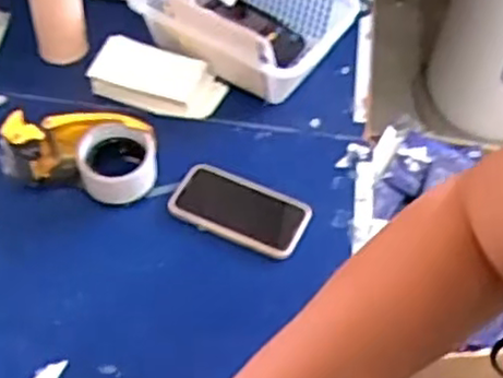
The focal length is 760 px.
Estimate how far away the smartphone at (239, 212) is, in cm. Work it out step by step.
Edges: (178, 185), (302, 237)
True size across the line of sight ≈ 15.5 cm
Size in pixels = √((302 - 178)² + (237 - 185)²) = 134 px
Distance from the camera = focal length × true size / size in pixels = 760 × 15.5 / 134 = 87.9 cm
